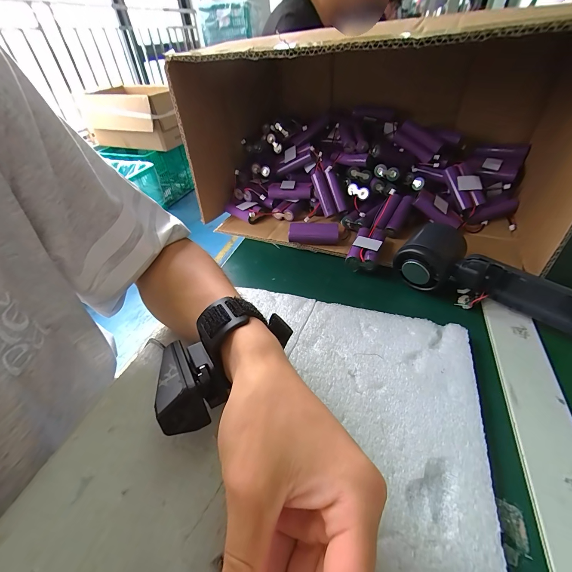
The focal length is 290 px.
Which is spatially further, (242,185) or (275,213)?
(242,185)

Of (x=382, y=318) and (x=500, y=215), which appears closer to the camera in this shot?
(x=382, y=318)

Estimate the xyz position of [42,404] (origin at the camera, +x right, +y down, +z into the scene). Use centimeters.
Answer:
(-18.4, 9.0, 21.5)

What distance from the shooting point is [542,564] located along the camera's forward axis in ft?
0.50

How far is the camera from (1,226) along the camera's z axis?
175 mm

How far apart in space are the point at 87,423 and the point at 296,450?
18.3cm

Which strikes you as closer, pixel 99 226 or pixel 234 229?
pixel 99 226

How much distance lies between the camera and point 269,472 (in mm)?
118

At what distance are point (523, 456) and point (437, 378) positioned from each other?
67mm

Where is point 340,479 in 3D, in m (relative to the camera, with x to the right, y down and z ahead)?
(0.022, 0.078, 0.114)

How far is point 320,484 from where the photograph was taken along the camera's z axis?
0.382 ft

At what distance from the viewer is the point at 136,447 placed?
0.20 m

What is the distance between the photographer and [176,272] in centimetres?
26.1

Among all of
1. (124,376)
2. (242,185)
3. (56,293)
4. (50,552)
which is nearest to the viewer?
(50,552)

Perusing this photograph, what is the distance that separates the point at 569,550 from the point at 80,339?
1.186 ft

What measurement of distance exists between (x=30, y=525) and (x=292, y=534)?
0.527 feet

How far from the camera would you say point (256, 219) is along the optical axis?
0.44 m

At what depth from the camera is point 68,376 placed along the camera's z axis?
0.24 meters

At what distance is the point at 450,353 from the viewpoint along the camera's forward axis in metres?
0.24

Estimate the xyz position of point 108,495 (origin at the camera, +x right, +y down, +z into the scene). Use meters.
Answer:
(-0.112, 0.132, 0.180)

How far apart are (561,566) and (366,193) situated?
38.2 centimetres

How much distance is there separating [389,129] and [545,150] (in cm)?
24.1

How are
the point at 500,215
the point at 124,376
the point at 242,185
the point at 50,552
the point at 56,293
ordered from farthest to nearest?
the point at 242,185
the point at 500,215
the point at 124,376
the point at 56,293
the point at 50,552
